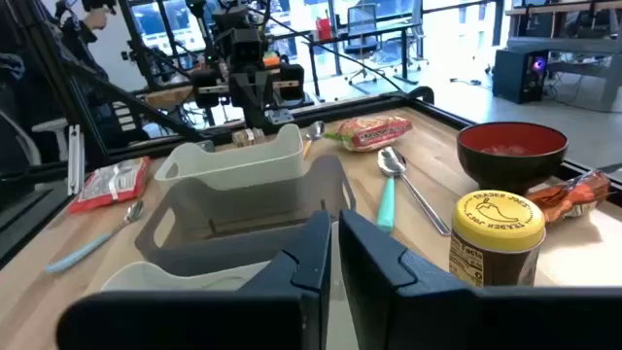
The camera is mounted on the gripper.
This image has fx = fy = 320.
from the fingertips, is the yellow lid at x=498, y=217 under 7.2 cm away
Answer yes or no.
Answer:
no
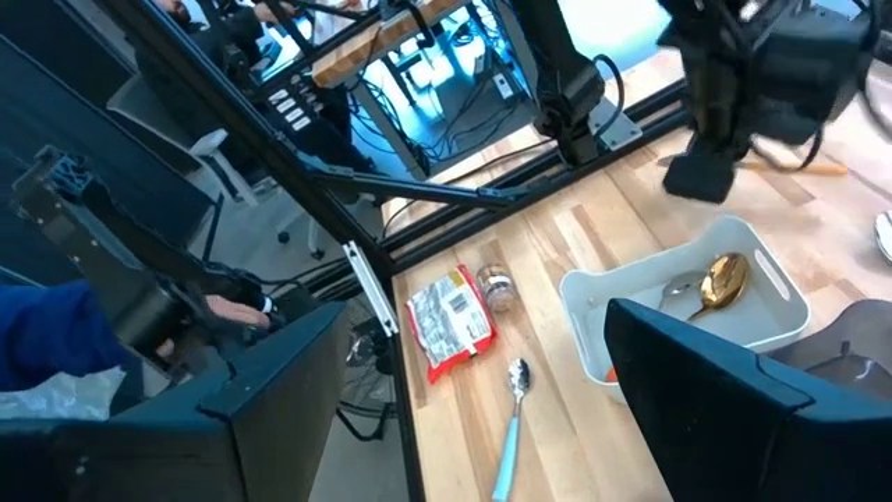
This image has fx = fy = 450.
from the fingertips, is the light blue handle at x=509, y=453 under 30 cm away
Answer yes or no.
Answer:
no
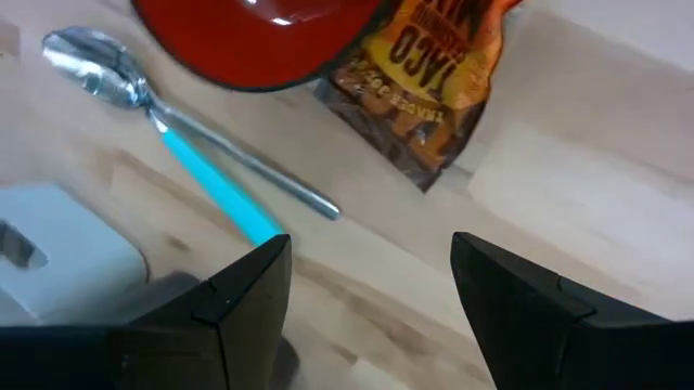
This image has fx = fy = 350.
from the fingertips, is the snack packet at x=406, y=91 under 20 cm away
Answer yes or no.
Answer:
yes
